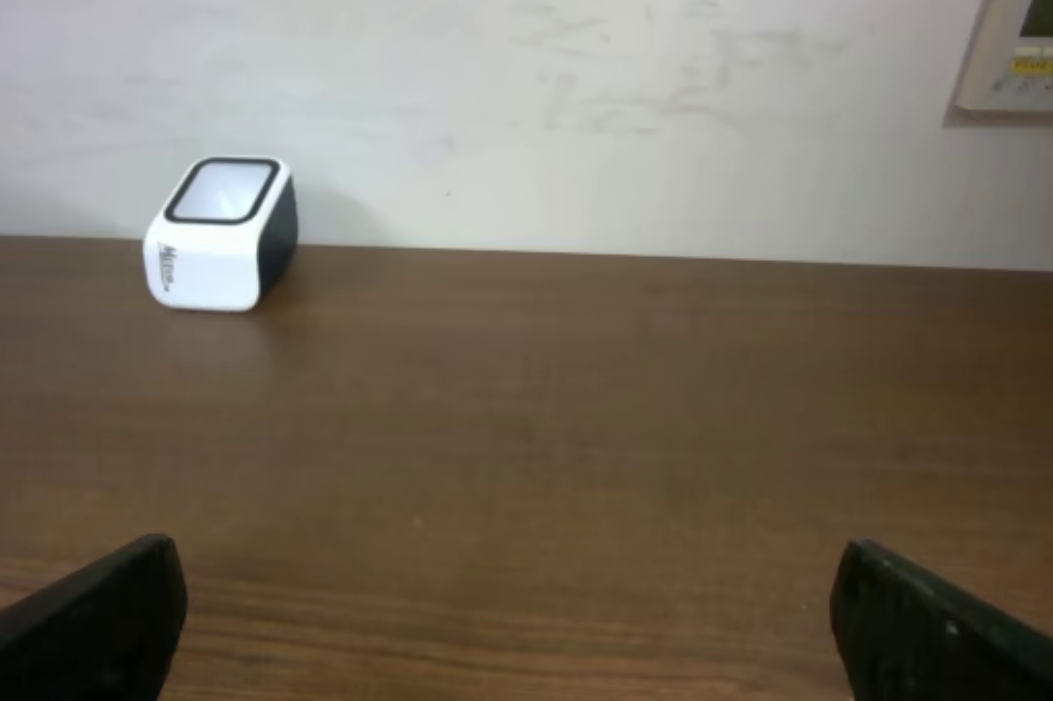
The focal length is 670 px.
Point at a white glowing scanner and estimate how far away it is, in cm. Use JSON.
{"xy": [224, 232], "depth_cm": 49.9}
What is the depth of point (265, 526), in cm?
33.0
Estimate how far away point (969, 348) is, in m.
0.49
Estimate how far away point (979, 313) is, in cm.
53.5
